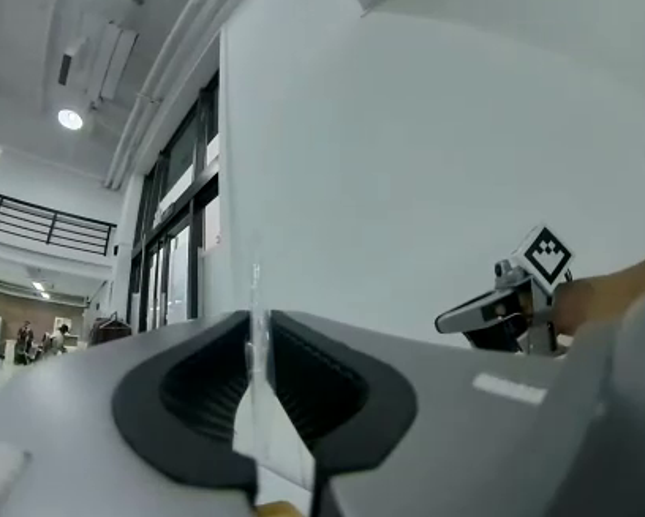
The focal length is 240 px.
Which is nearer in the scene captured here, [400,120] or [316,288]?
[400,120]

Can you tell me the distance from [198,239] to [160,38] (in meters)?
3.61

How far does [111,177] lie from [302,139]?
6057mm

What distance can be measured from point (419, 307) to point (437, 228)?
0.21 metres

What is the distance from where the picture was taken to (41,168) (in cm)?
284.2

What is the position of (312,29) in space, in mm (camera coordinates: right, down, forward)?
(17, -1229, 937)

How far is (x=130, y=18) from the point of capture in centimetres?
162.9

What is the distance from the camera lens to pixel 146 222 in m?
3.62

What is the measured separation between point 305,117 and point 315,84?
0.17m

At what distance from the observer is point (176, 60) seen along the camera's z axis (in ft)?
7.24

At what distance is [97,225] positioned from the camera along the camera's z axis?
4017 mm

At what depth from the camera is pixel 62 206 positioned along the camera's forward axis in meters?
3.31

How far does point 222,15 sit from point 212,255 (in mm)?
2984

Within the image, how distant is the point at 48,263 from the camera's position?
2.94 metres

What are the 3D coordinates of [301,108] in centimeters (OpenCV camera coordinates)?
(-7.2, -67.7, 94.5)

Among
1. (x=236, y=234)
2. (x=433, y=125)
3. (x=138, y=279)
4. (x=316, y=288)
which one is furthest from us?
(x=138, y=279)

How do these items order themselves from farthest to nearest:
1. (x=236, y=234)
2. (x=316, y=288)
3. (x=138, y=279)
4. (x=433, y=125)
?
(x=138, y=279) > (x=236, y=234) > (x=316, y=288) > (x=433, y=125)

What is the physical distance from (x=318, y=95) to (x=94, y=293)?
731.9 centimetres

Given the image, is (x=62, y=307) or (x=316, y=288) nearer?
(x=316, y=288)

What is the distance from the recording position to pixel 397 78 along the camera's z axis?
675 millimetres

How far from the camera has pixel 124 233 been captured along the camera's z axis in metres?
3.71

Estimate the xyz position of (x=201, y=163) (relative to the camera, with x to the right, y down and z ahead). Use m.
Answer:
(-1.318, -1.022, 2.246)

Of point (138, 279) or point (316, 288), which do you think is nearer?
point (316, 288)
